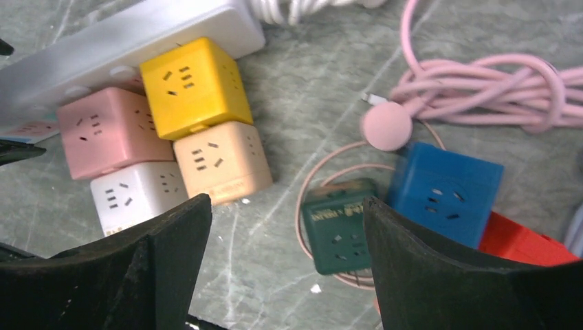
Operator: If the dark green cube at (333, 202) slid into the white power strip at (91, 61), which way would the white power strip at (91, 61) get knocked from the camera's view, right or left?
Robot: left
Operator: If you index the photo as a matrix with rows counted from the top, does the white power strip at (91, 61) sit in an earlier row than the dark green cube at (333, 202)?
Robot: yes
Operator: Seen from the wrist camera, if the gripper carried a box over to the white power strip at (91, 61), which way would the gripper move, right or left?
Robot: left
